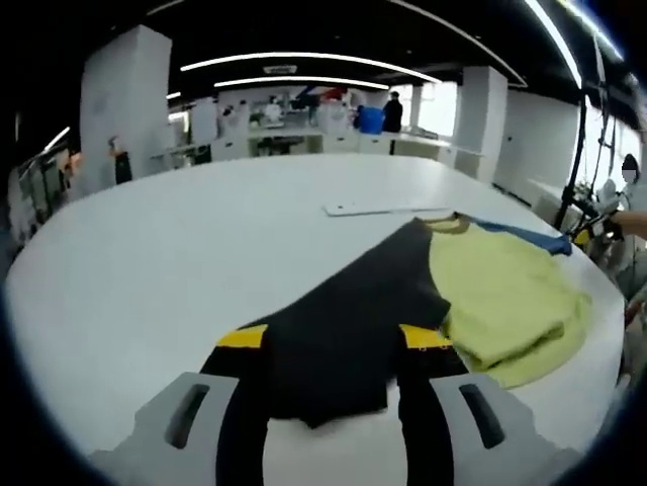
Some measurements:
> From this vantage point, how far off is the surface at column 425, row 76 (inches)?
149.4 in
> In this picture, how far from the camera is the surface at column 368, row 182 (inches)?
22.0 in
> depth from camera for the surface at column 359, row 225
I need it in inches.
14.3 in
> Compute the depth of the surface at column 443, row 174 in camera coordinates. I need it in inches.
29.1 in
> Tell me whether the surface at column 485, row 330 is closer to the camera than the surface at column 405, row 65.
Yep
> What distance separates the surface at column 497, row 264 from the camera (inches)?
10.7 in
